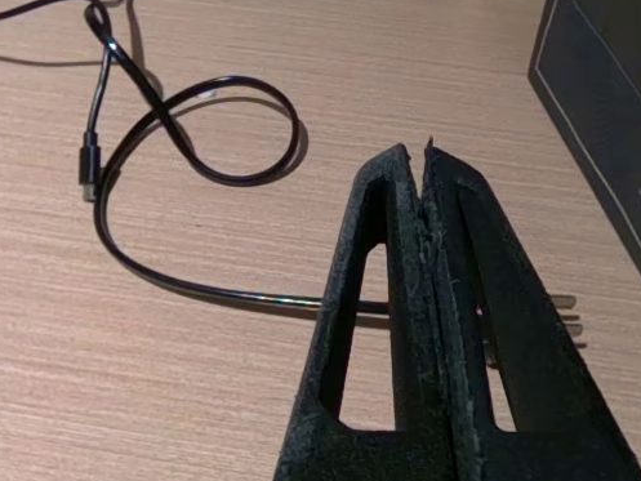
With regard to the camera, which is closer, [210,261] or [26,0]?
[210,261]

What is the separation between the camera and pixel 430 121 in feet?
1.253

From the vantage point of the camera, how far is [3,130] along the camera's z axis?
1.226ft

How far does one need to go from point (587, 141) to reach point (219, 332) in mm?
167

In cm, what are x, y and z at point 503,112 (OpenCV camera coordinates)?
(8.6, -6.0, 38.8)

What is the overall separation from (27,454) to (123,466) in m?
0.030

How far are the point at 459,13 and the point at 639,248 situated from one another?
0.189 metres

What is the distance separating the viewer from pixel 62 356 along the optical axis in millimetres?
289

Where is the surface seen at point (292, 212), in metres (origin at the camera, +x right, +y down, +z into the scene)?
(-0.012, -0.012, 0.340)

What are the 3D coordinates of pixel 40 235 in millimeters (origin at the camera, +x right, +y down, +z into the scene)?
(-109, -2, 330)

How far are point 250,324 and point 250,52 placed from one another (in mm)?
172

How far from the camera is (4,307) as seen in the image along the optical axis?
30.4cm

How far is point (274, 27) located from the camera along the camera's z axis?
436 millimetres

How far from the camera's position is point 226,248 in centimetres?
32.6

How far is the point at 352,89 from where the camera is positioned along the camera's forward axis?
39.9 centimetres

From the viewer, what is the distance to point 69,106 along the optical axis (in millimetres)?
386

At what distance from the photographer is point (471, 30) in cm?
43.6

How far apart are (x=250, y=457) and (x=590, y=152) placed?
0.600 ft

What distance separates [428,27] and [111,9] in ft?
0.557
